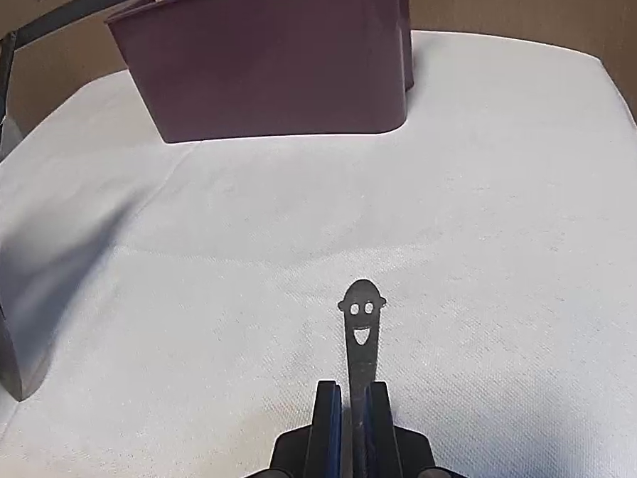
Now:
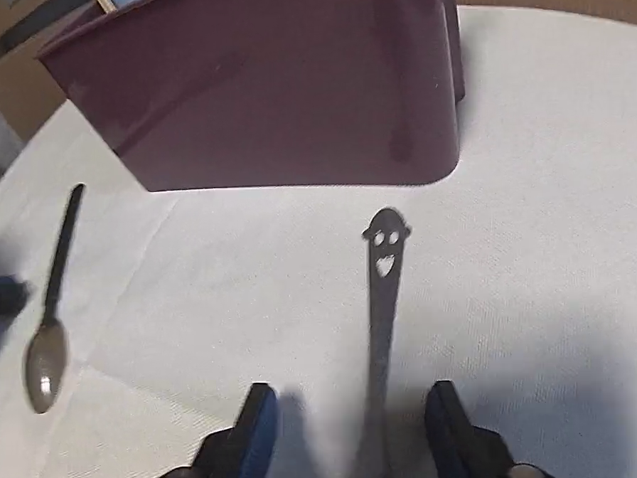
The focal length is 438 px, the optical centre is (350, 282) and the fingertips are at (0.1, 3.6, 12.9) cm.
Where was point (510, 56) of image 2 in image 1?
[452, 64]
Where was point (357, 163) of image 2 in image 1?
[330, 122]
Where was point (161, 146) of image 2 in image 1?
[190, 103]
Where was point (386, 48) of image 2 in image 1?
[358, 44]
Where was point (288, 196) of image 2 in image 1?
[278, 142]
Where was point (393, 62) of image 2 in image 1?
[361, 54]
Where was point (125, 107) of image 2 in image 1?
[165, 73]
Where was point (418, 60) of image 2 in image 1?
[379, 53]
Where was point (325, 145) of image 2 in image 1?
[310, 104]
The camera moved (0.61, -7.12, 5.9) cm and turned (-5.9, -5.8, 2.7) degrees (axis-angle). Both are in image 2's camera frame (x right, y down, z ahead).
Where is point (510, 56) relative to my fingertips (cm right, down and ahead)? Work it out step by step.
Same point in image 1: (452, 64)
Lens distortion: large, but it mostly cancels out here
Without the rotation = (452, 64) rotated by (5.9, 5.8, -2.7) degrees = (495, -9)
Disparity in y = -9 - 56 = -65 px
Pixels from centre = -9 - 282 = -291 px
Depth = (focal length * move down - pixels from centre * move ahead) / disparity = (438 * (-7.12) - (-291) * 5.9) / (-65) = (-3118.56 - (-1716.9)) / (-65) = -1401.66 / (-65) = 21.6 cm
Right of the camera ≈ 9.2 cm
Down from the camera ≈ -13.0 cm
Offset = (right, down, depth) - fingertips = (9.2, -13.0, 21.6) - (0.1, 3.6, 12.9) = (9.1, -16.6, 8.7) cm
If I closed now, would that point be between the fingertips? no
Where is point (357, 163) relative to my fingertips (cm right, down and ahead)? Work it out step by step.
Same point in image 1: (330, 122)
Lens distortion: too large to triangulate
Depth by eye ≈ 17.1 cm
Right of the camera = (x - centre x) * depth / focal length = (357 - 350) * 17.1 / 438 = 0.3 cm
Down from the camera = (y - centre y) * depth / focal length = (163 - 282) * 17.1 / 438 = -4.6 cm
Offset = (right, down, depth) - fingertips = (0.3, -4.6, 17.1) - (0.1, 3.6, 12.9) = (0.2, -8.2, 4.2) cm
If I closed now, would that point be between the fingertips? no
